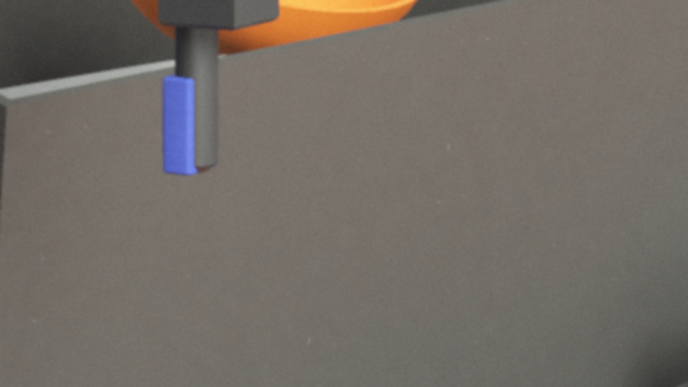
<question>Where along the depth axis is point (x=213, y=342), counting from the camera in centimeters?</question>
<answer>70.4cm</answer>
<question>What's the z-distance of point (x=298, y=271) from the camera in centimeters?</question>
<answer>72.5cm</answer>
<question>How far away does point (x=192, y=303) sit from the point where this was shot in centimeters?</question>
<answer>68.8cm</answer>
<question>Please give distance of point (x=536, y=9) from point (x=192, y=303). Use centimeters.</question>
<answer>19.0cm</answer>
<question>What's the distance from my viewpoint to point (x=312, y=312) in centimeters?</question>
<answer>73.9cm</answer>
